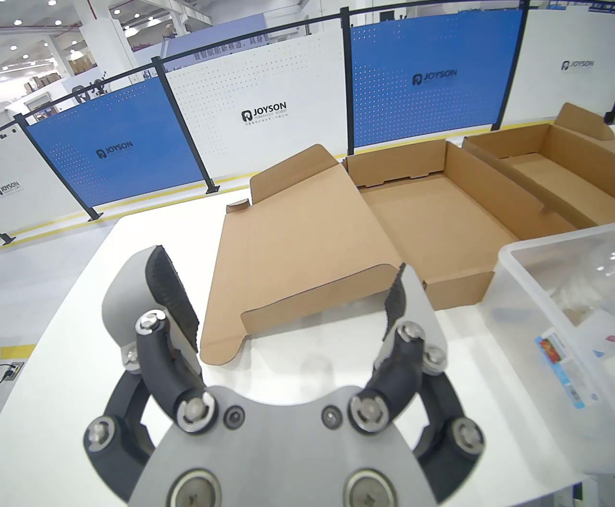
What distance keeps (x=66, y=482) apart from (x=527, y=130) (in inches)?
36.84

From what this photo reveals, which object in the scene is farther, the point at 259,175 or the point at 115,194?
the point at 115,194

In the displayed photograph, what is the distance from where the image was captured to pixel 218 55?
5.733 ft

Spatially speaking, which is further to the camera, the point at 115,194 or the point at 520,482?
the point at 115,194

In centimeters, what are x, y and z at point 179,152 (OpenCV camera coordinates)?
(-110.6, -102.5, 223.7)

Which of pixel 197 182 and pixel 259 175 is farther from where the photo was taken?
pixel 197 182

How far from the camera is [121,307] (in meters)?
0.088

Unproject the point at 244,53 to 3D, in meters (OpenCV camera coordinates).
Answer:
(-0.369, -1.604, 1.739)

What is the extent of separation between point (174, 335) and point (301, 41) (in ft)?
7.711

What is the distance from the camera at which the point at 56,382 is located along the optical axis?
0.996 ft

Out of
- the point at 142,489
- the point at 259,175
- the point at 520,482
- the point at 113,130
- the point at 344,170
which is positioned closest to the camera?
the point at 142,489

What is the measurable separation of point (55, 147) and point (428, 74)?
11.682ft

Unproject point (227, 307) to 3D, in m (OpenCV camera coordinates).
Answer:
(-0.092, 0.074, 0.330)

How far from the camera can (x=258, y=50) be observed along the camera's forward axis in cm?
173.1

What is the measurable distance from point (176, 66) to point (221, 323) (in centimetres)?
235.8

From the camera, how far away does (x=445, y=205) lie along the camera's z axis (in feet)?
1.334

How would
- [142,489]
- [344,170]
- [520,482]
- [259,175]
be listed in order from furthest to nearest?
[259,175], [344,170], [520,482], [142,489]

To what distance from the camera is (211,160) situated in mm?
2294

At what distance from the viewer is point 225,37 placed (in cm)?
182.5

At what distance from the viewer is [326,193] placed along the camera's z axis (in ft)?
1.343

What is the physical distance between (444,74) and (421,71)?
224 millimetres

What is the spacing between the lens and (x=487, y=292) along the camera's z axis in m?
0.254

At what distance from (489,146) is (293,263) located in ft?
1.615
